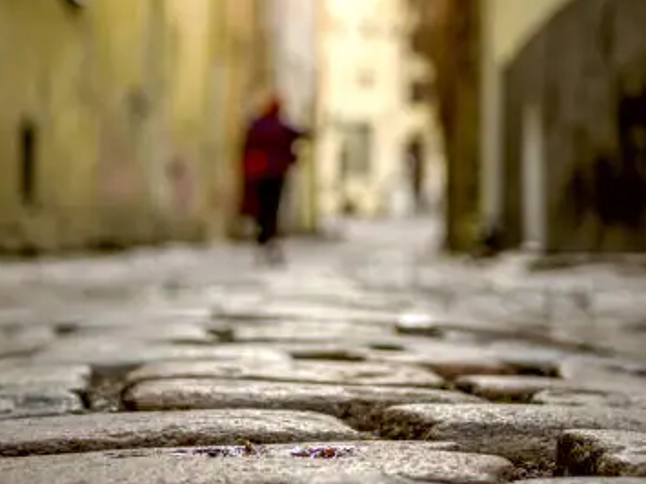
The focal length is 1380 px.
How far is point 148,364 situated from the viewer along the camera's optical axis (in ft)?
9.59

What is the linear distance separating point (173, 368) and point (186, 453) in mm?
1081

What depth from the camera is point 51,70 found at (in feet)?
31.8

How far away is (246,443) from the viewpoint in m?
1.88

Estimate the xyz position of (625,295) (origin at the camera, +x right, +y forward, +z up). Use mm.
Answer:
(1263, 5800, -224)

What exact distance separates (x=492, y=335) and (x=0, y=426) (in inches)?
85.1

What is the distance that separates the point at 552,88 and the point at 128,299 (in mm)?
5372

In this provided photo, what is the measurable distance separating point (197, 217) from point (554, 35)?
23.6 ft

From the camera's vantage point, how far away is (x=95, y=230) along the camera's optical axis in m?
11.2

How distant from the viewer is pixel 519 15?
12621mm

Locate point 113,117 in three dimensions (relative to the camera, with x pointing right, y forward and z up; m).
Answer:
(-1.81, 11.94, 1.08)

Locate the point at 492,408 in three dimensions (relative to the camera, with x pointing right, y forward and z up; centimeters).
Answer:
(27, 222, -27)

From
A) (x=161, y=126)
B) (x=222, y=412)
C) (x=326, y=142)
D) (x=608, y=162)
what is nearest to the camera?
(x=222, y=412)

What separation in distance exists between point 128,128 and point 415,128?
34.3m

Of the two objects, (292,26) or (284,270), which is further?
(292,26)

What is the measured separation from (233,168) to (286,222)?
4.39m

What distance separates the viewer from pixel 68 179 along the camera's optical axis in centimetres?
1030

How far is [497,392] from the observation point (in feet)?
8.49

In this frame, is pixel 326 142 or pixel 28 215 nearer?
pixel 28 215

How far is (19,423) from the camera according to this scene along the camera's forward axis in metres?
2.11

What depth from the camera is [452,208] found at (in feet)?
61.7

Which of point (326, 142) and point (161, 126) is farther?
point (326, 142)

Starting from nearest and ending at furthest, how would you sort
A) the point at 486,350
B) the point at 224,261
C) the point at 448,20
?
the point at 486,350 < the point at 224,261 < the point at 448,20
